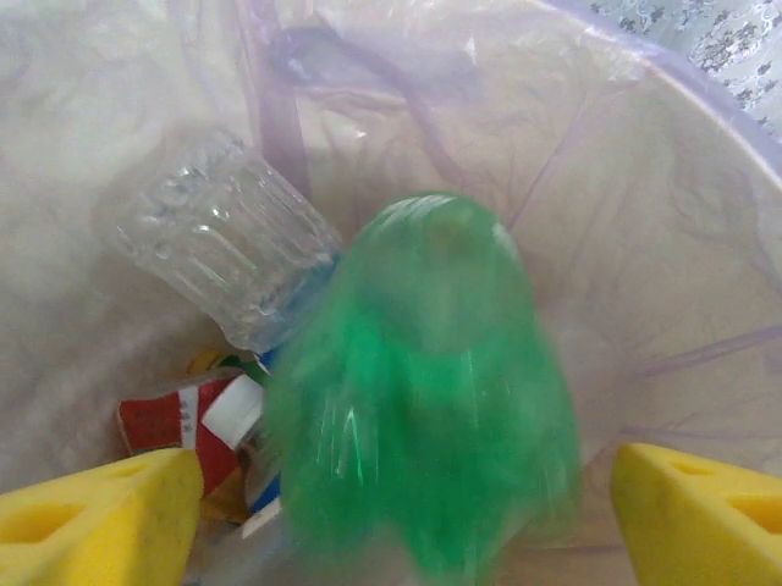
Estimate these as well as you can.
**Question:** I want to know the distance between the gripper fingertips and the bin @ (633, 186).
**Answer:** approximately 0.144 m

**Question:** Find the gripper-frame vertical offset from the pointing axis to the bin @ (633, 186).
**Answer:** up 0.031 m

